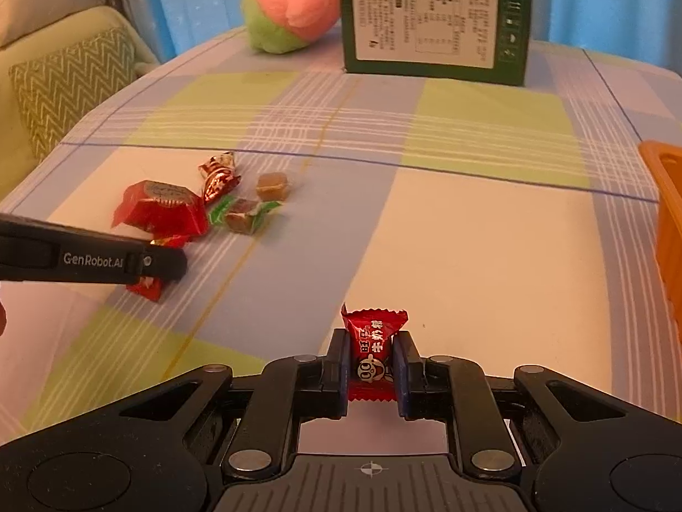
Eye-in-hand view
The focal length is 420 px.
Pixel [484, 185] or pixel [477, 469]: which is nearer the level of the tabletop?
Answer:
Pixel [484, 185].
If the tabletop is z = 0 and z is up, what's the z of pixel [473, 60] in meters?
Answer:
Roughly 0.025 m.
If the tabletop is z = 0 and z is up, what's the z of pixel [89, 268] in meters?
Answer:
Roughly 0.079 m.
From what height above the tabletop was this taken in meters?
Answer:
Roughly 0.179 m.
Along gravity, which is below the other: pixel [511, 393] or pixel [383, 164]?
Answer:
Pixel [383, 164].
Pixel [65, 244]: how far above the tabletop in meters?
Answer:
Roughly 0.093 m.
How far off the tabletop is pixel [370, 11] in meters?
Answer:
Roughly 0.074 m.
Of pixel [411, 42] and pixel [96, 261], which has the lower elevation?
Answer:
Pixel [411, 42].
